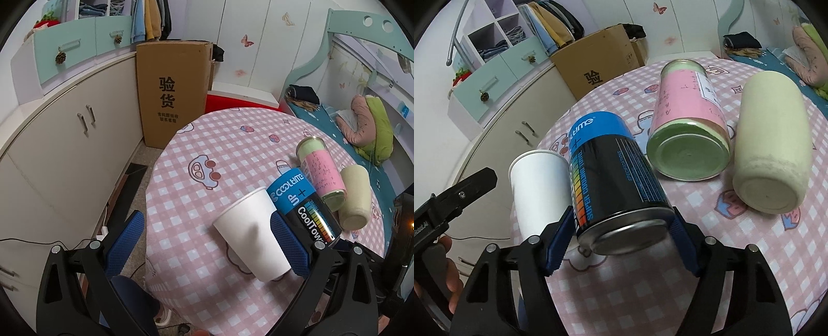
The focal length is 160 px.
the surface at (744,123) depth (from camera): 8.8 centimeters
the blue-and-black can at (618,178) distance from lens: 8.8 centimeters
point-to-point distance the surface at (744,123)–the blue-and-black can at (618,178): 10.0 centimeters
the surface at (748,186)/the surface at (736,73) farther from lens: the surface at (736,73)
the surface at (723,166) camera range: 10.7 centimeters
